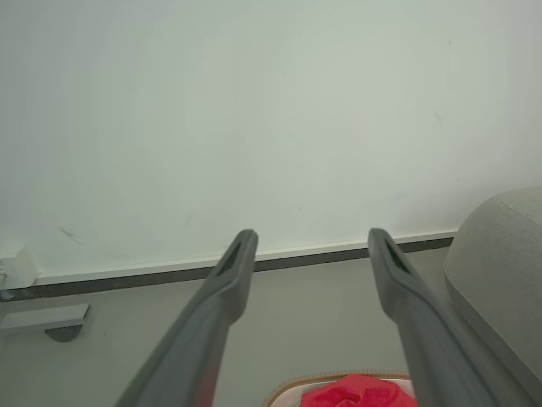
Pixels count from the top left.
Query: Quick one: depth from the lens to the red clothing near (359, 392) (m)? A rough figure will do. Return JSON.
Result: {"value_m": 0.35}
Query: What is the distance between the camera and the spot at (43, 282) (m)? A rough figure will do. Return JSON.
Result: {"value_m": 0.70}
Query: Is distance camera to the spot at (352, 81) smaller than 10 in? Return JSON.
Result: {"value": false}
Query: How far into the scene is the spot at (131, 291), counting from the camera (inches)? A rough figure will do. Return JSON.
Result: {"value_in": 29}
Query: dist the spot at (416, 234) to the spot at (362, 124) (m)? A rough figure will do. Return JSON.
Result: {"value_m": 0.42}
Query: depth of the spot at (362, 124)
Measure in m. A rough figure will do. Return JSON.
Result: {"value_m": 0.64}
